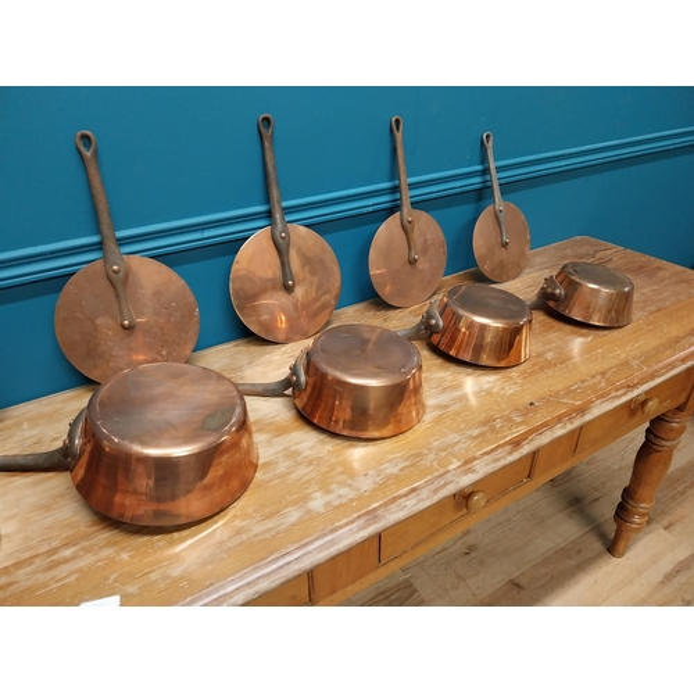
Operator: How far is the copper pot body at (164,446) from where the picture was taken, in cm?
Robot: 105.6cm
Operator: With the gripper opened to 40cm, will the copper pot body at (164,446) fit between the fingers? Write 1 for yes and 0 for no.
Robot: 1
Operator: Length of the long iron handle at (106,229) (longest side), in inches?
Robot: 12.2in
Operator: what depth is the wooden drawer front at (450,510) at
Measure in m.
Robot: 1.257m
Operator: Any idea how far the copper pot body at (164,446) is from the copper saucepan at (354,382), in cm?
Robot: 28.9cm
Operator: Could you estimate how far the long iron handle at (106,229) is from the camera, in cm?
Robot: 124.9cm
